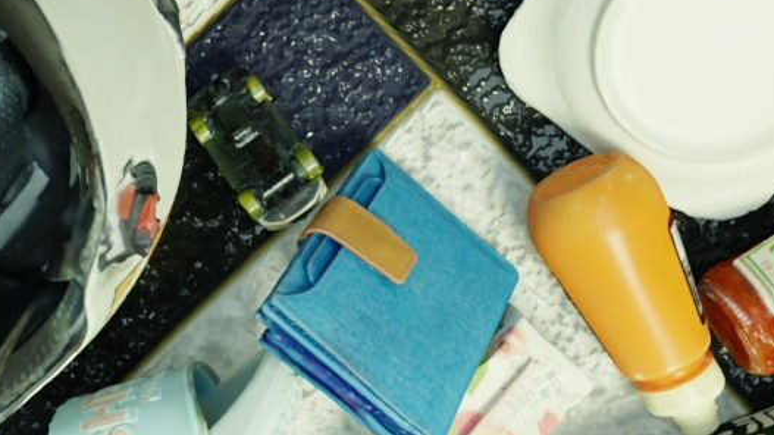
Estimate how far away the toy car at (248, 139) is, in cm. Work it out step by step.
Edge pixels: (205, 84), (303, 217)
Actual span ≈ 8.1 cm
Apparent span = √((303 - 205)² + (217 - 84)²) = 165 px
Focal length ≈ 1350 px
Depth = focal length × actual span / apparent span = 1350 × 8.1 / 165 = 66.3 cm
